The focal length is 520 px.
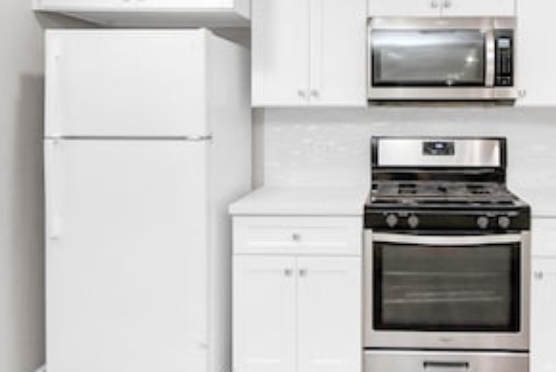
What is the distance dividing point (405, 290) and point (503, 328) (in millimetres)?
503

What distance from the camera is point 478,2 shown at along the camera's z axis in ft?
8.41

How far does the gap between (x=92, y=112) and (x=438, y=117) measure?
1.83 meters

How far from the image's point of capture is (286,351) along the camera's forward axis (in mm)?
2747

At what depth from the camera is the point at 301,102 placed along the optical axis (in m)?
2.89

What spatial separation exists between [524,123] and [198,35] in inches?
75.2

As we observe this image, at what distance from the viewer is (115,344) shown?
274 cm

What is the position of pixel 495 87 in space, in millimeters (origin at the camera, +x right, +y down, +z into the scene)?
(1136, -511, 2520)

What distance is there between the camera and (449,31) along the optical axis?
2537 millimetres

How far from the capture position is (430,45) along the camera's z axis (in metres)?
2.57

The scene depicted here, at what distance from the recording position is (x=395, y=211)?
2.49 m

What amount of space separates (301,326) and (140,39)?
5.12ft

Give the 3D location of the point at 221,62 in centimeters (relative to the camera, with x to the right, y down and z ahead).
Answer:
(-26, -63, 265)

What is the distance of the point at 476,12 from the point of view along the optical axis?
2.57 m

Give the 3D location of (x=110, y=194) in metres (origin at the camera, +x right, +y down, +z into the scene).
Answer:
(-0.72, 0.02, 2.62)

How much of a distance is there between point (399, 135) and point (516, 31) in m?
0.92

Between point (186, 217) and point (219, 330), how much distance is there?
2.02 ft

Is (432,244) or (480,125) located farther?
(480,125)

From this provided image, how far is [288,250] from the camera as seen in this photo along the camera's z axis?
2.68 meters

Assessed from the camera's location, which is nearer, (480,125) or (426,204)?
(426,204)
